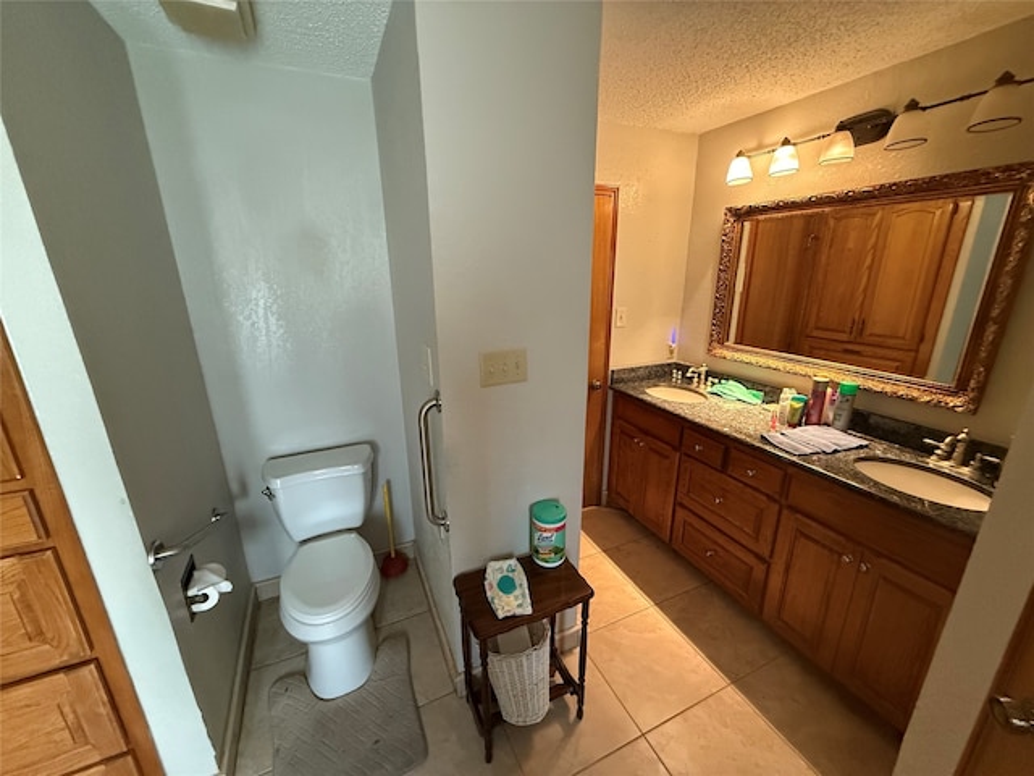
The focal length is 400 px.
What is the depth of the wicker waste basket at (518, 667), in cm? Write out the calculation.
Opposite edges: (519, 627), (522, 726)
Physical size ≈ 31.5 cm
Apparent size = sqrt((522 - 519)^2 + (726 - 627)^2) = 99 px
Distance = focal length * physical size / apparent size = 400 * 31.5 / 99 = 127.3 cm
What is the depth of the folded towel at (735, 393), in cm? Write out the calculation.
Opposite edges: (710, 385), (764, 398)
Physical size ≈ 30.9 cm
Apparent size = sqrt((764 - 710)^2 + (398 - 385)^2) = 56 px
Distance = focal length * physical size / apparent size = 400 * 30.9 / 56 = 220.7 cm
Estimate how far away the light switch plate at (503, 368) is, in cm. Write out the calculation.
Opposite edges: (479, 367), (527, 367)
Physical size ≈ 15.0 cm
Apparent size = 527 - 479 = 48 px
Distance = focal length * physical size / apparent size = 400 * 15.0 / 48 = 125.0 cm
